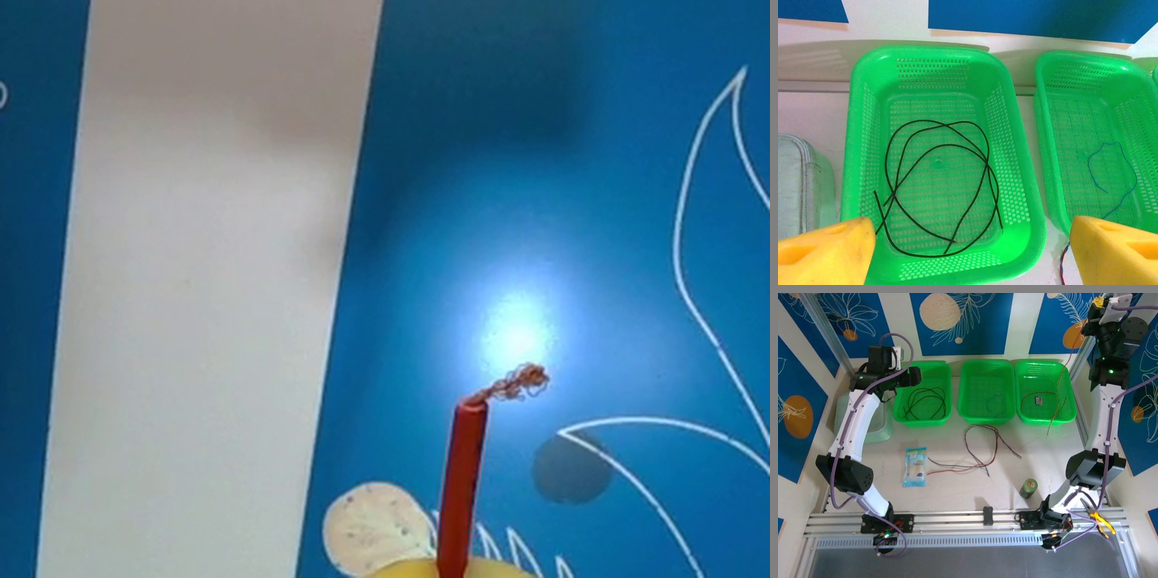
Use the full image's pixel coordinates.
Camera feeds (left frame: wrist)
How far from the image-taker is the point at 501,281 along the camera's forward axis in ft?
1.23

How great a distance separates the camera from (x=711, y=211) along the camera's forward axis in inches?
14.19

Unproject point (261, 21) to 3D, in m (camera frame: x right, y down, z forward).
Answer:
(-0.051, -0.113, 0.370)

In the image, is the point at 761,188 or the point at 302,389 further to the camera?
the point at 302,389

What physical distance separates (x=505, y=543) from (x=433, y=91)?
0.20m

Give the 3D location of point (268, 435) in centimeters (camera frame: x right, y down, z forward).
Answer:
(-5.3, 6.7, 39.9)

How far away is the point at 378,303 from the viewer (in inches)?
15.09

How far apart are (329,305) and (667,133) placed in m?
0.16

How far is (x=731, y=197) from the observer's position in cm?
35.8

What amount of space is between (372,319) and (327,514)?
0.312ft

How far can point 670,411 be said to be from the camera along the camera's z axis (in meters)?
0.38

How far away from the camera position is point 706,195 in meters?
0.36

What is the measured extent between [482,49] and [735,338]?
0.542ft

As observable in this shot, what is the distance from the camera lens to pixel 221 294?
1.281 feet

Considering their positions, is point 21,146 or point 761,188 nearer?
point 761,188

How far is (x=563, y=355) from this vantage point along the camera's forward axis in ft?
1.24

